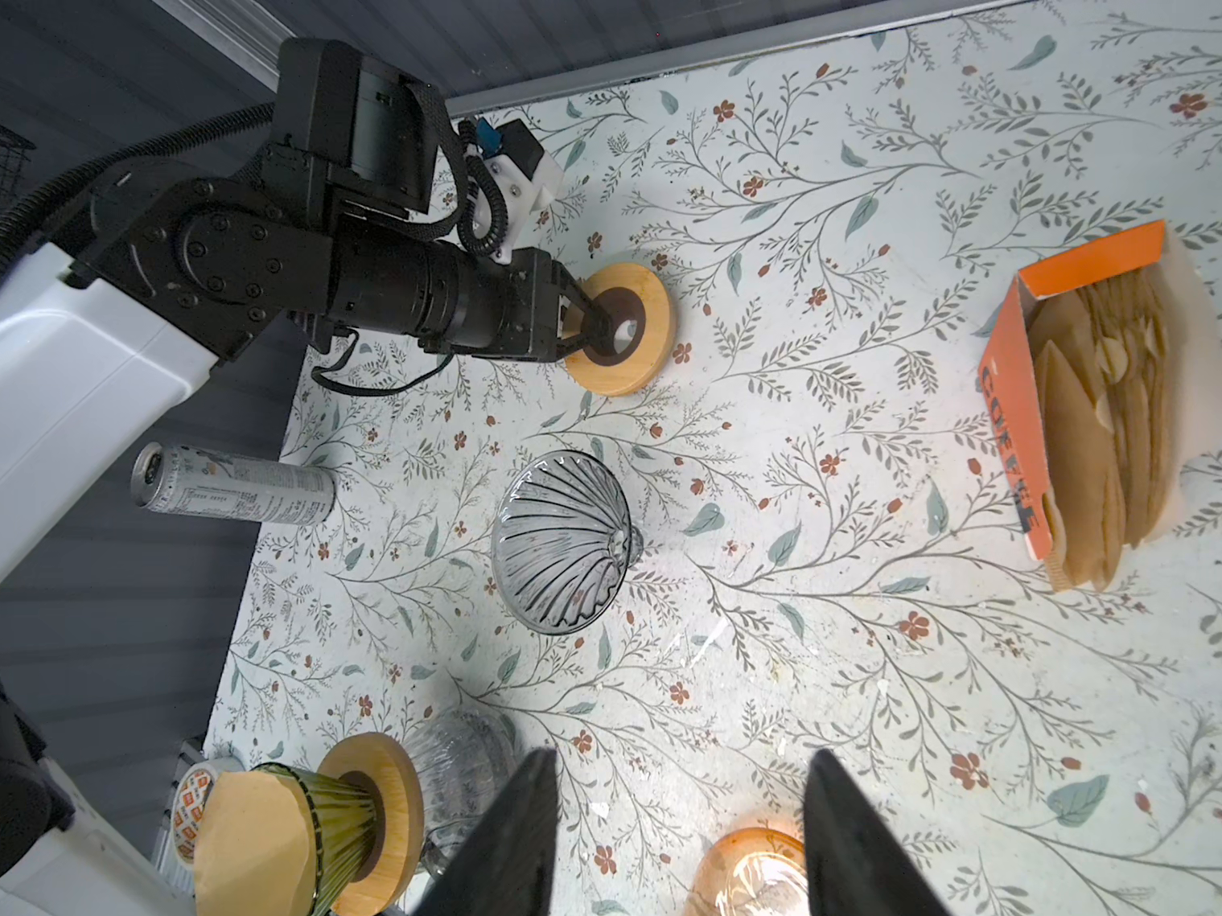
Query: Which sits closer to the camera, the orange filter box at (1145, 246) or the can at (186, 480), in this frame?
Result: the orange filter box
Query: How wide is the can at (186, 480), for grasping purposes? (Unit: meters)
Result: 0.055 m
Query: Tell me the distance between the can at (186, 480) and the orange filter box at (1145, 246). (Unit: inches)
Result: 26.1 in
